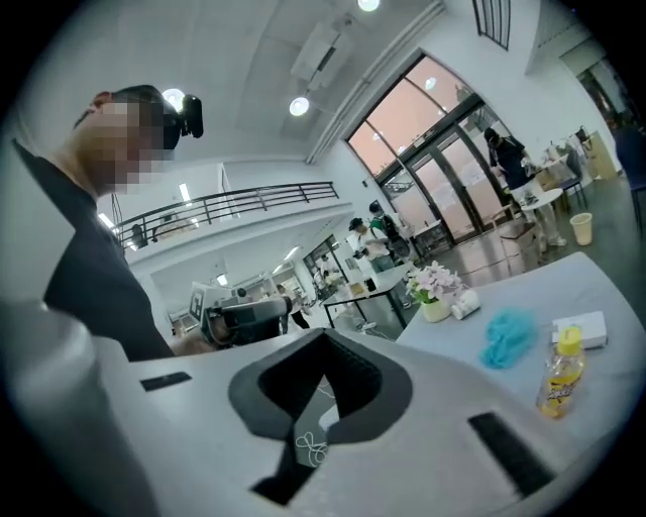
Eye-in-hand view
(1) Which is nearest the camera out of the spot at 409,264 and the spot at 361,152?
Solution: spot at 409,264
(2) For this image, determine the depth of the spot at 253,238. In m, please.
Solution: 3.04
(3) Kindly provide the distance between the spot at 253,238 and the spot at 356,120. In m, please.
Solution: 4.46
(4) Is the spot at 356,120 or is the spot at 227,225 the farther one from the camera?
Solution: spot at 356,120
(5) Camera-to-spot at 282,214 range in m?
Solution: 3.32
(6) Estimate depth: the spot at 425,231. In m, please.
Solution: 3.48
